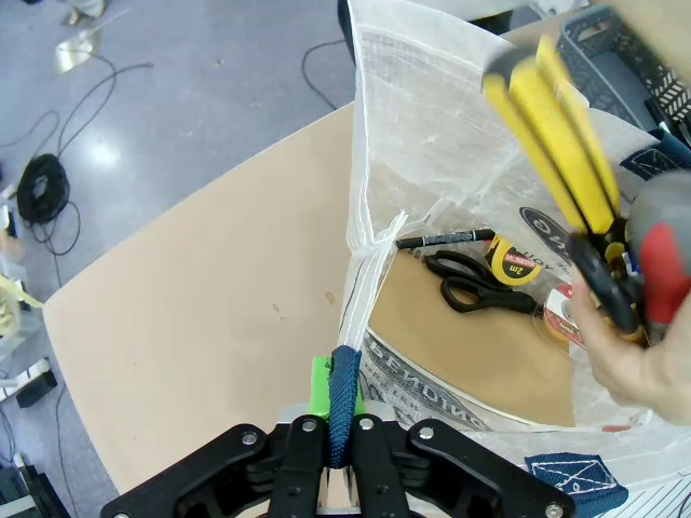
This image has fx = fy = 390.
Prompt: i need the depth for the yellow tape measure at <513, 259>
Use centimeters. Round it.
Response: 33

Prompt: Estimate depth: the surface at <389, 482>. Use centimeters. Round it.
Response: 8

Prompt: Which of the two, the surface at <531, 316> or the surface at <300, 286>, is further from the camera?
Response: surface at <300, 286>

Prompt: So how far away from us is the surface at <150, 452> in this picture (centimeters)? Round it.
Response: 39

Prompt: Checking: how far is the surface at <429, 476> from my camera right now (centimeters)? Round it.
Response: 10

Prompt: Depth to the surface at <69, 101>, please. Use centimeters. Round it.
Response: 156

